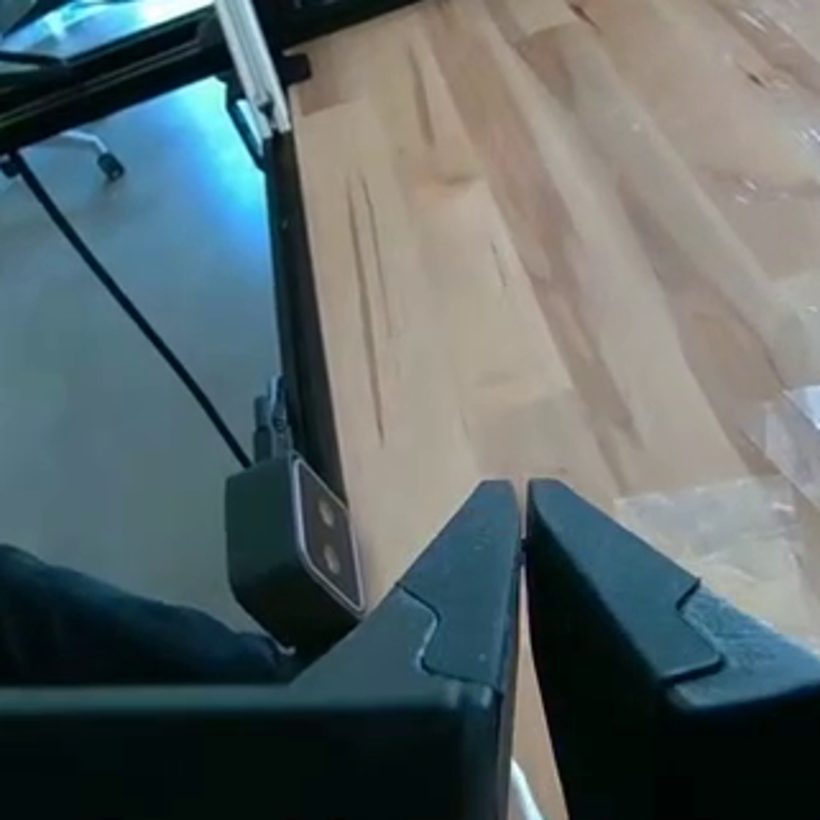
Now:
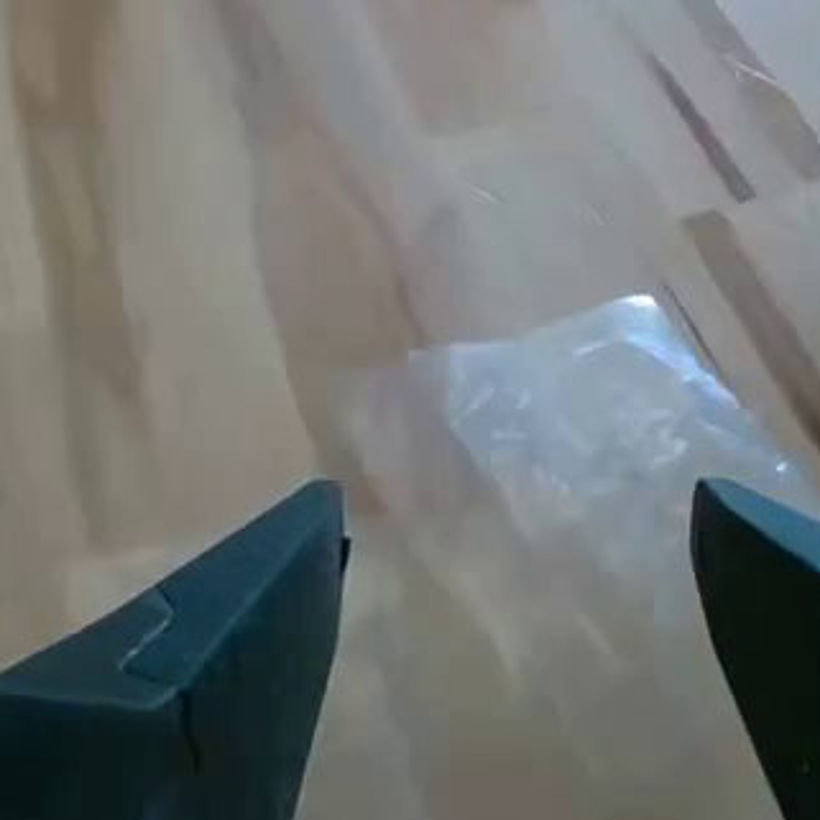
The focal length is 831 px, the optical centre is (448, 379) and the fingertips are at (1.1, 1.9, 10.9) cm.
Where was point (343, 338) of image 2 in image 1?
[740, 390]
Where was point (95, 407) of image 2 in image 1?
[610, 434]
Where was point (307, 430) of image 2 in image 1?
[727, 437]
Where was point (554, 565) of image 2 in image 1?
out of view
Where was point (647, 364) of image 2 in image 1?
out of view
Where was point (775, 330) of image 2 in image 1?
out of view
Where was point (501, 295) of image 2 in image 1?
out of view
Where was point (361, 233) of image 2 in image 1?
[741, 336]
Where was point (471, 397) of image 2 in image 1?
out of view
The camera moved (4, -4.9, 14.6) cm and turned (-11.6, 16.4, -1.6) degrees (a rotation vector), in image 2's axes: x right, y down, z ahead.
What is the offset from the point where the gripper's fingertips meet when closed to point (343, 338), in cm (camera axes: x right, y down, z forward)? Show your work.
Match in image 1: (740, 390)
Lens distortion: small
Without the rotation = (740, 390) rotated by (11.6, -16.4, 1.6) degrees = (495, 228)
Parallax in x = 495 − 343 = 152 px
Pixels from centre = 495 − 448 = 47 px
Depth = (focal length × move right − pixels from centre × move ahead) / parallax = (831 × 4 − 47 × 14.6) / 152 = (3324 − 686.2) / 152 = 2637.8 / 152 = 17.4 cm
Right of the camera = (x − centre x) × depth / focal length = (343 − 448) × 17.4 / 831 = -2.2 cm
Down from the camera = (y − centre y) × depth / focal length = (338 − 379) × 17.4 / 831 = -0.9 cm
From the fingertips = (right, down, depth) − fingertips = (-2.2, -0.9, 17.4) − (1.1, 1.9, 10.9) = (-3.3, -2.8, 6.5) cm
Between the fingers? no
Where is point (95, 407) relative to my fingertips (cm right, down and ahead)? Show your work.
Match in image 1: (610, 434)
Lens distortion: small
Without the rotation = (610, 434) rotated by (11.6, -16.4, 1.6) degrees = (370, 265)
Parallax in x = 370 − 95 = 275 px
Pixels from centre = 370 − 448 = -78 px
Depth = (focal length × move right − pixels from centre × move ahead) / parallax = (831 × 4 − (-78) × 14.6) / 275 = (3324 − (-1138.8)) / 275 = 4462.8 / 275 = 16.2 cm
Right of the camera = (x − centre x) × depth / focal length = (95 − 448) × 16.2 / 831 = -6.9 cm
Down from the camera = (y − centre y) × depth / focal length = (407 − 379) × 16.2 / 831 = 0.5 cm
From the fingertips = (right, down, depth) − fingertips = (-6.9, 0.5, 16.2) − (1.1, 1.9, 10.9) = (-8.0, -1.4, 5.3) cm
Between the fingers? no
